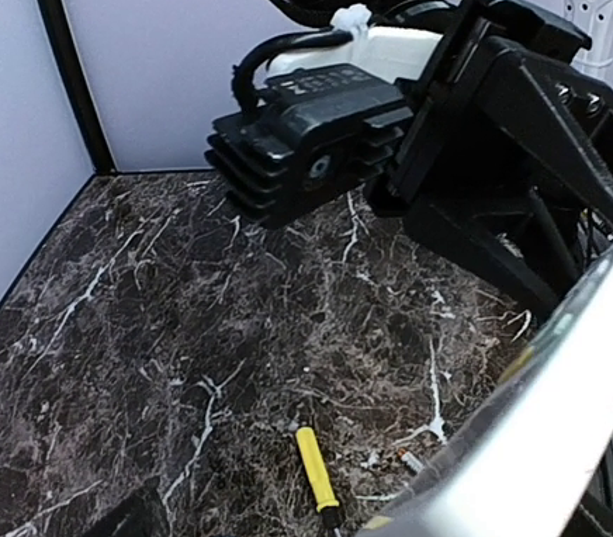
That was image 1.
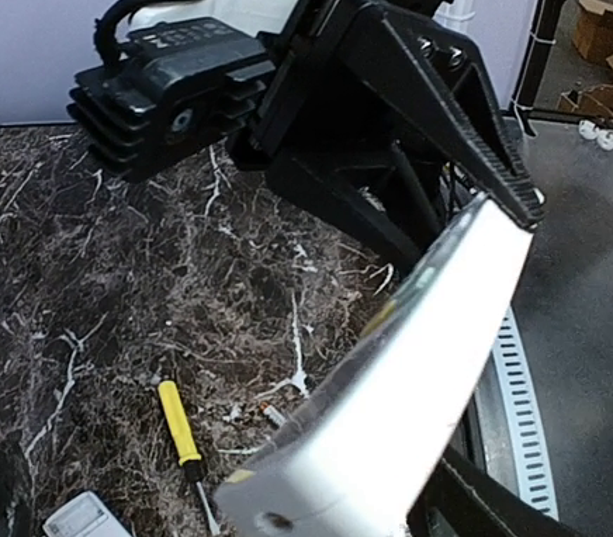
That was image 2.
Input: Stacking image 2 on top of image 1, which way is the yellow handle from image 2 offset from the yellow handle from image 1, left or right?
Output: Left.
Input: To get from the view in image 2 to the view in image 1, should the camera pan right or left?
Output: Left.
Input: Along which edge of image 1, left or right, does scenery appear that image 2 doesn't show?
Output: Left.
